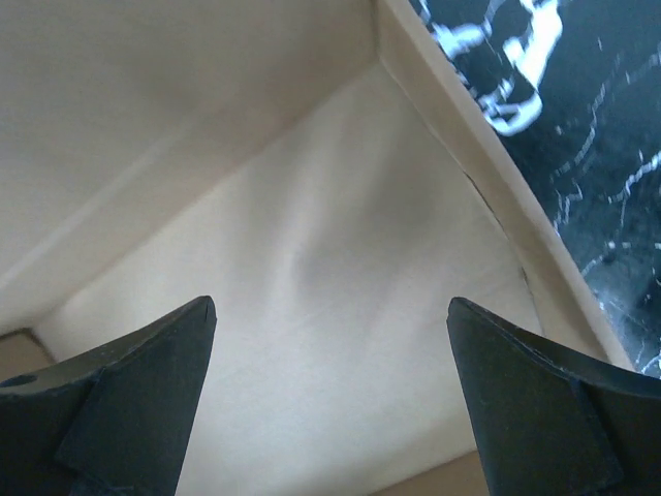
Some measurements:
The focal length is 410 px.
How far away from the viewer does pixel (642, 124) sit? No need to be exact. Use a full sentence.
Relative to the camera, pixel (642, 124) sits at a depth of 16 cm.

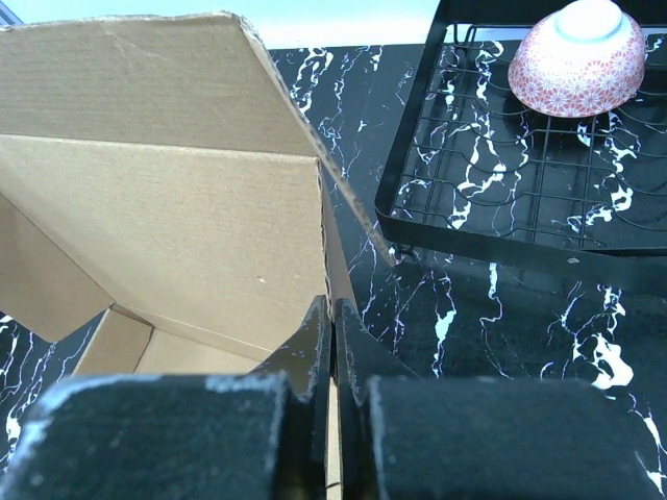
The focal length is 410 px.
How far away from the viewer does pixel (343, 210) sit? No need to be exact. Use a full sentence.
Relative to the camera, pixel (343, 210) sits at a depth of 42 cm.

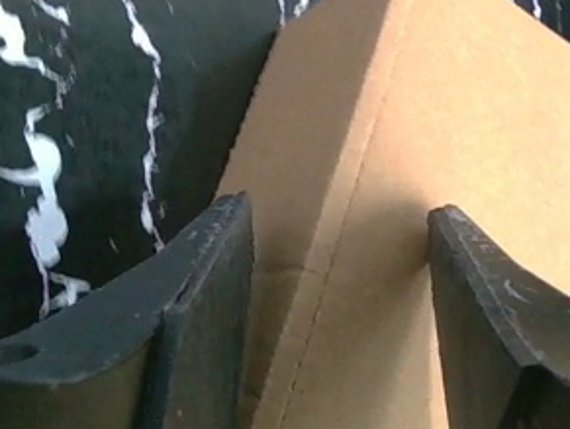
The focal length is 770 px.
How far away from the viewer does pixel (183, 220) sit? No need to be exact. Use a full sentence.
Relative to the camera, pixel (183, 220) sits at a depth of 19 cm.

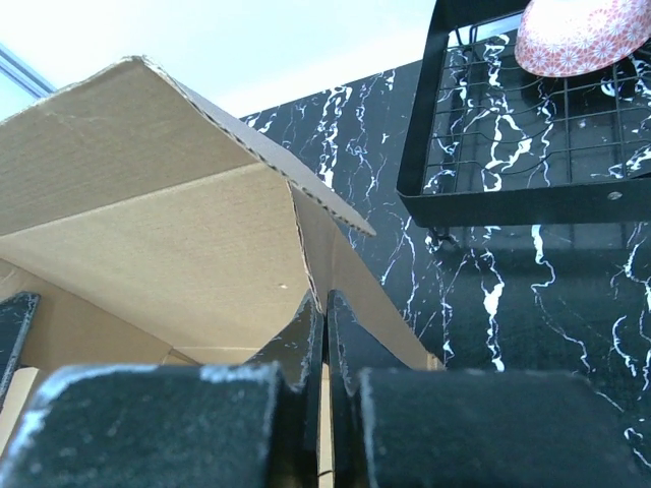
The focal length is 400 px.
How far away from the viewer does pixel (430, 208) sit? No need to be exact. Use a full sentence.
Relative to the camera, pixel (430, 208) sits at a depth of 33 cm.

